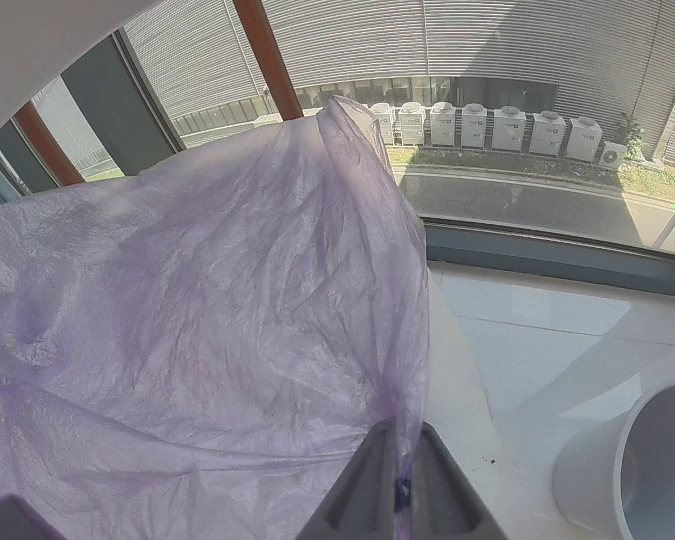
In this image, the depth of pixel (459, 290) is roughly 57.6 cm.
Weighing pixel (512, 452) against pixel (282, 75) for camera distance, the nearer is pixel (282, 75).
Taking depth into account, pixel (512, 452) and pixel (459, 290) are 34.2 cm apart.
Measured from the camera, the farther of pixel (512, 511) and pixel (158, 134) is pixel (158, 134).
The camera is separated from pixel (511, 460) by 35.3 cm.
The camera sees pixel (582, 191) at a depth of 41.9 cm.
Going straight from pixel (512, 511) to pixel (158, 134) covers 112.6 cm.
